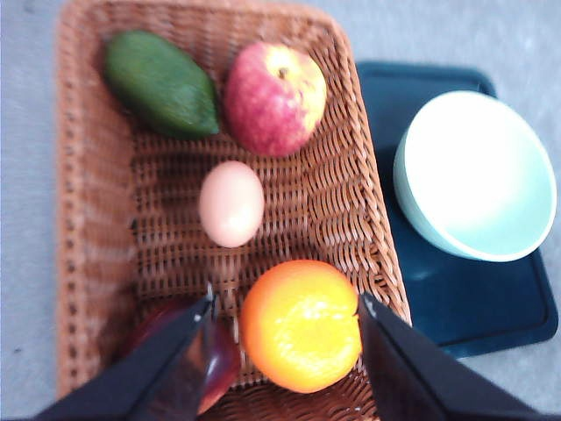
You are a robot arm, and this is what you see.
[request] Find the depth of pixel x=462, y=303. Roughly is fine.
[reply] 342 mm
[request] For the log: distance between pixel x=458, y=289 and pixel x=10, y=33? Roughly is fine.
[reply] 409 mm
[request] Pick the nearer of pixel x=10, y=33 and pixel x=72, y=141.
[reply] Pixel x=72, y=141
